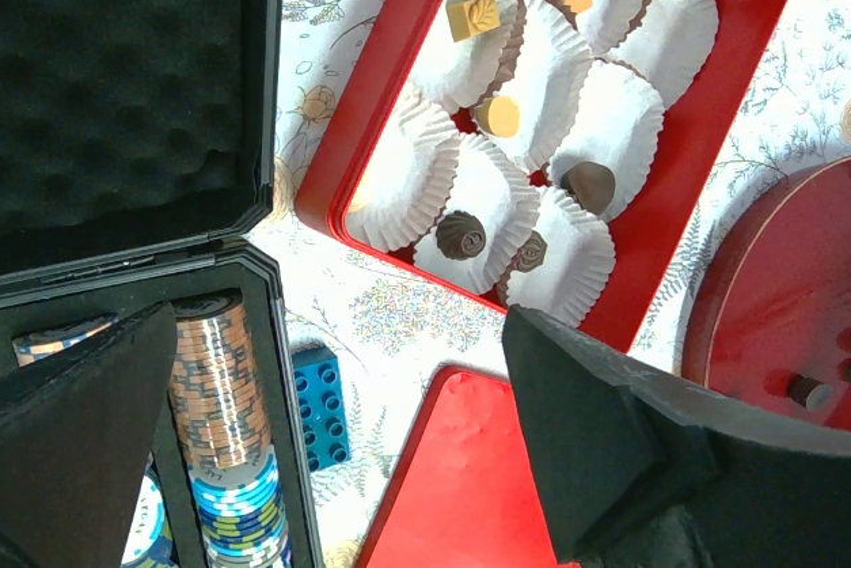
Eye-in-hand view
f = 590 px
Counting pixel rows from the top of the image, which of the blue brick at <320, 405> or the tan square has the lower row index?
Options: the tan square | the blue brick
the tan square
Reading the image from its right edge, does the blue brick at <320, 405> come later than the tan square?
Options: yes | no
yes
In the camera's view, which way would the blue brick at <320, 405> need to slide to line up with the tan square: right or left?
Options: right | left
right
